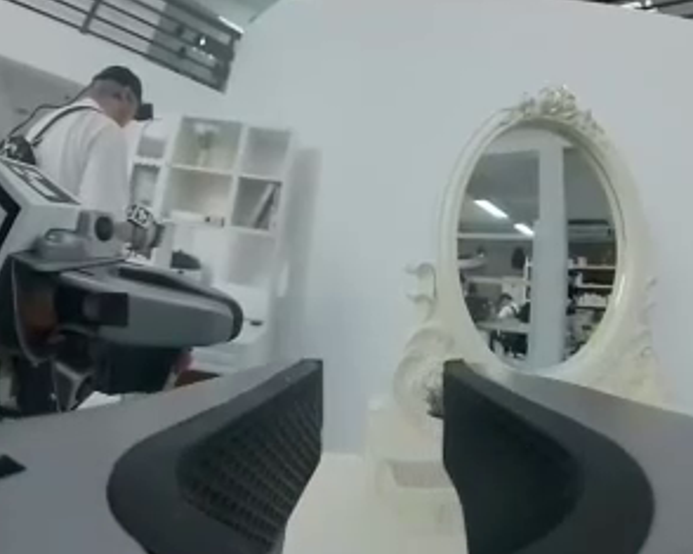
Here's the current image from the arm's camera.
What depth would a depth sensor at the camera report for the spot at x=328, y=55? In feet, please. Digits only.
7.1

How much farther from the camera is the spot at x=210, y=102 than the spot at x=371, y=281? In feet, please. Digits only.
5.7

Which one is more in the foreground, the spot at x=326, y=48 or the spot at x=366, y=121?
spot at x=366, y=121

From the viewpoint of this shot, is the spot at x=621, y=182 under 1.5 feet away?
no

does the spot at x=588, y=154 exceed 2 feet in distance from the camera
yes

